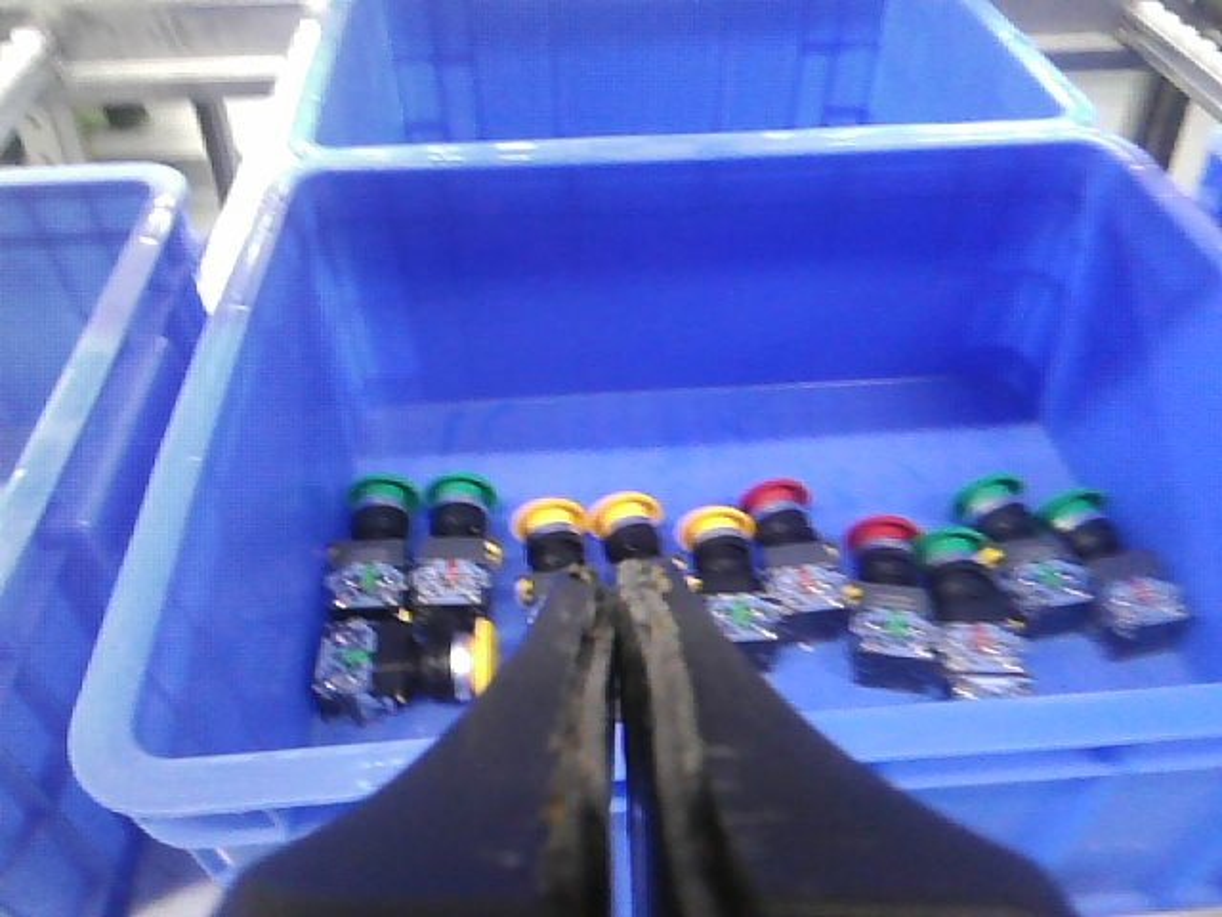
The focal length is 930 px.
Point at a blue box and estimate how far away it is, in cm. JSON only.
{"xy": [422, 75], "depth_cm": 74.8}
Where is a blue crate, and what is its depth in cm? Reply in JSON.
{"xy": [104, 211], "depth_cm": 46.0}
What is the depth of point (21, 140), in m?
0.990
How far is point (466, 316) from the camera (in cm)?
52.0
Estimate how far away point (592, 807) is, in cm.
7.6
